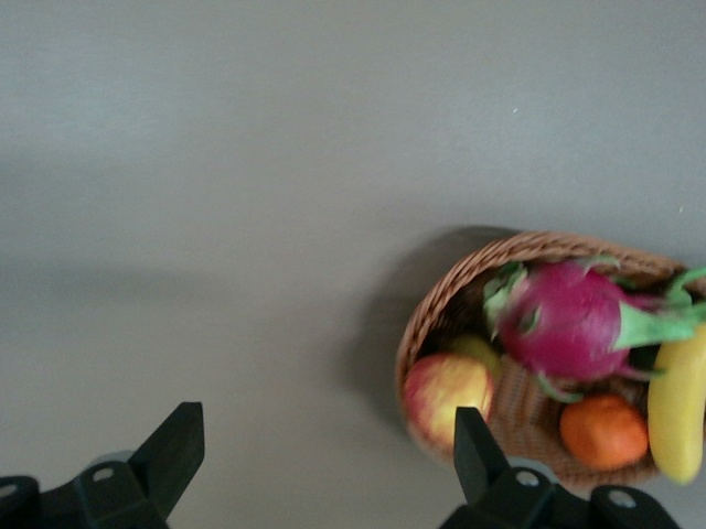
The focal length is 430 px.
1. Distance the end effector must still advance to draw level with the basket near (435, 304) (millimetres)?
About 190mm
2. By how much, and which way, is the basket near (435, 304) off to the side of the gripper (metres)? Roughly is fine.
Right 0.07m
